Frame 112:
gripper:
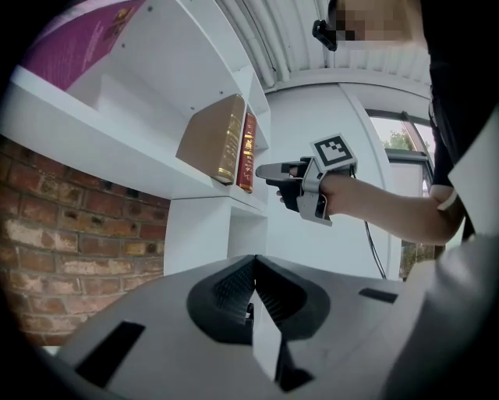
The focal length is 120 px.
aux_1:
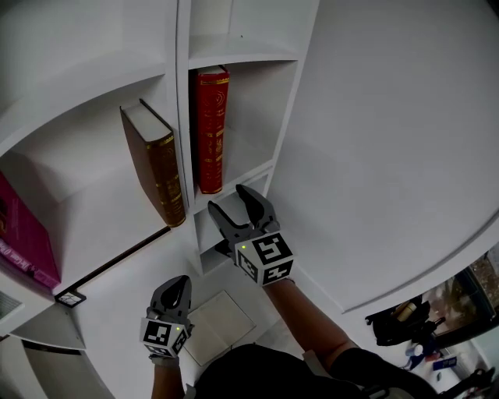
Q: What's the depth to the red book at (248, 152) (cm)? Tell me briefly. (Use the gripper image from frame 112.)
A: Roughly 32.1 centimeters.
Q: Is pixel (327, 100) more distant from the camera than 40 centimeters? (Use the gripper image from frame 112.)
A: yes
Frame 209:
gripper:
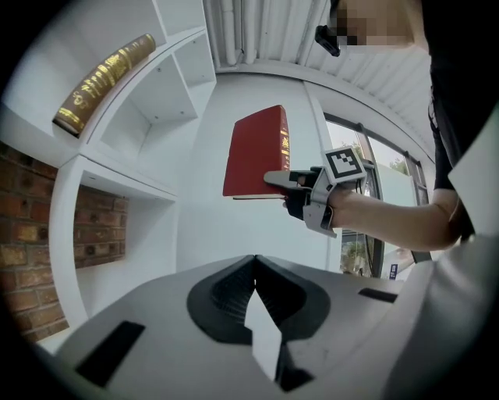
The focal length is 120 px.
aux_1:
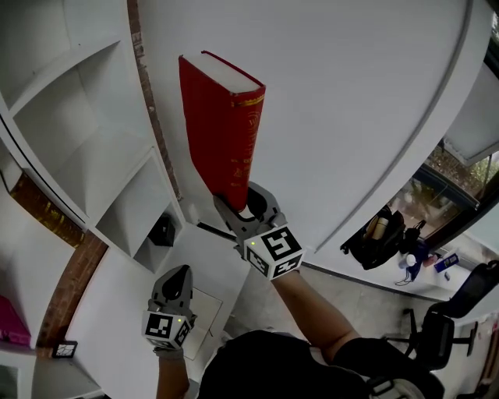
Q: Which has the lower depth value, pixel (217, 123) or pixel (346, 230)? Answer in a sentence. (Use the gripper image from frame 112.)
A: The closer one is pixel (217, 123).
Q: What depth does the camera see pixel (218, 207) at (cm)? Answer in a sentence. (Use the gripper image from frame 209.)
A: Pixel (218, 207) sits about 67.9 centimeters away.
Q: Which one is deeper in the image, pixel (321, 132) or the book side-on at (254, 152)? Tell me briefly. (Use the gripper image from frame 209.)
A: pixel (321, 132)
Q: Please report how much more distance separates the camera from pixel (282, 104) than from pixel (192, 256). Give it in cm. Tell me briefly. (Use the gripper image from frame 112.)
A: by 79.3 centimeters
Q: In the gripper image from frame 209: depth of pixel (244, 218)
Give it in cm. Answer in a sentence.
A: I'd say 66.9 centimeters.
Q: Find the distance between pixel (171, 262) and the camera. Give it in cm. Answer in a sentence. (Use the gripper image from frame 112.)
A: That's 26.4 centimeters.
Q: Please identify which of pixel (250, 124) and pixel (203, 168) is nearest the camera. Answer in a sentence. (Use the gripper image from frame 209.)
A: Pixel (250, 124) is closest.
